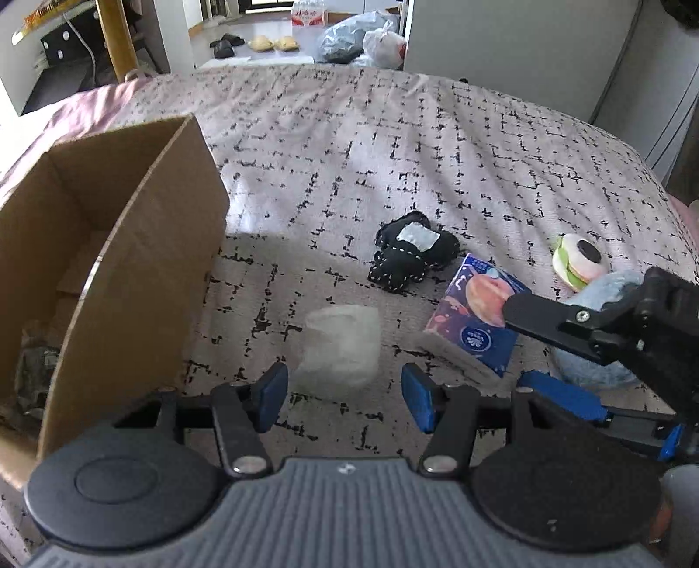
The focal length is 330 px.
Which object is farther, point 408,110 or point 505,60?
point 505,60

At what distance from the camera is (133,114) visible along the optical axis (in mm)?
339

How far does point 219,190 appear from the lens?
0.190 m

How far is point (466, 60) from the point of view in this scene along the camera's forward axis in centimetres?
100.7

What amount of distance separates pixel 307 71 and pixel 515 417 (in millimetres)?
450

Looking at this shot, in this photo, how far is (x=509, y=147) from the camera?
0.302 metres

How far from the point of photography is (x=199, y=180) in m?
0.164

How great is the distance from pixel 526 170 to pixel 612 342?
0.269 meters

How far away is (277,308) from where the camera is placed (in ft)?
0.634

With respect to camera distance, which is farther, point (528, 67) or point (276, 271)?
point (528, 67)

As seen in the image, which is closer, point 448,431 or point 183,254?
point 448,431

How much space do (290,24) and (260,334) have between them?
8.312 ft

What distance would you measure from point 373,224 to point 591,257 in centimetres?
17.1

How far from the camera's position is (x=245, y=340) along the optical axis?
0.182 meters

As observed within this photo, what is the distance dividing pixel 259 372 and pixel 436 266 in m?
0.125

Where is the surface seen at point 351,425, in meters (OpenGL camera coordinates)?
(0.003, -0.068, -0.158)

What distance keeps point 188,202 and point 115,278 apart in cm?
6.8

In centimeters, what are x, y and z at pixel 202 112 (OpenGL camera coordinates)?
(-17.2, 21.6, -32.1)

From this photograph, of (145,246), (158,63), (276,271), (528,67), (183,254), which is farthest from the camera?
(158,63)

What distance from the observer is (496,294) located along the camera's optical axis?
7.02 inches

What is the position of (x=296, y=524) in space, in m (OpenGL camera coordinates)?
(-0.008, -0.039, -0.044)

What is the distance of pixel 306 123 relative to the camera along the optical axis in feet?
0.998

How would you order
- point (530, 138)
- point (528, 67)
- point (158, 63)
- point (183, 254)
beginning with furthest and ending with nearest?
point (158, 63)
point (528, 67)
point (530, 138)
point (183, 254)
